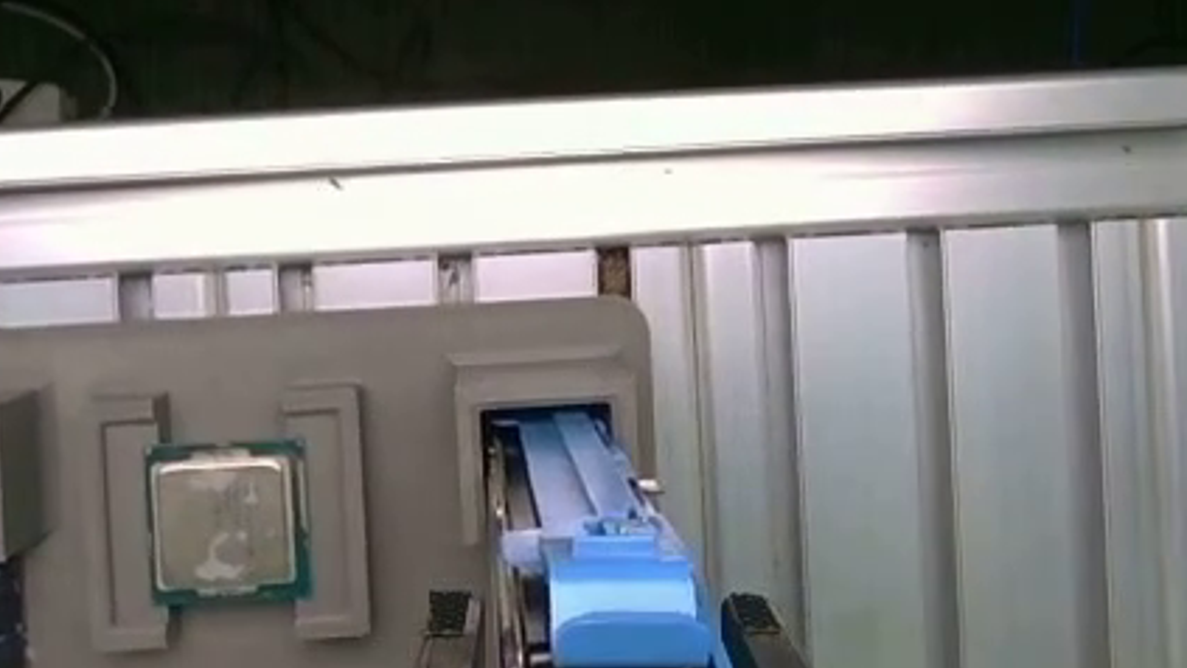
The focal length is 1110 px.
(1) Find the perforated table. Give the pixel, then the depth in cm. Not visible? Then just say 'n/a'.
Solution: n/a
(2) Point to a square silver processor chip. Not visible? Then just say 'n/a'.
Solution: <228, 523>
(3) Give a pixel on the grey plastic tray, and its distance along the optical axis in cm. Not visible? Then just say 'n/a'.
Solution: <405, 369>, 27.0 cm
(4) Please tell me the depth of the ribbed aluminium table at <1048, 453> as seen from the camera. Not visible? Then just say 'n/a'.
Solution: 28.5 cm.
